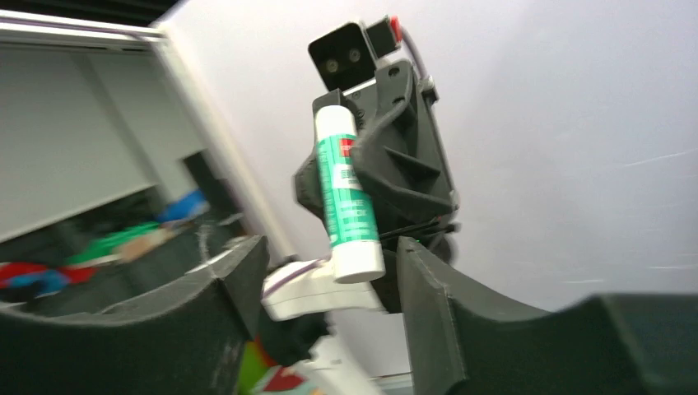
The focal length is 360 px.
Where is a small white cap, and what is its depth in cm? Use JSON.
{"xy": [357, 255], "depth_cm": 13.3}
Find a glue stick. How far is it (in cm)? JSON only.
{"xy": [350, 217], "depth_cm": 13.7}
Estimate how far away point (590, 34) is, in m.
0.517
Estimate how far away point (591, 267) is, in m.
0.626
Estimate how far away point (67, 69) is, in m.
2.836
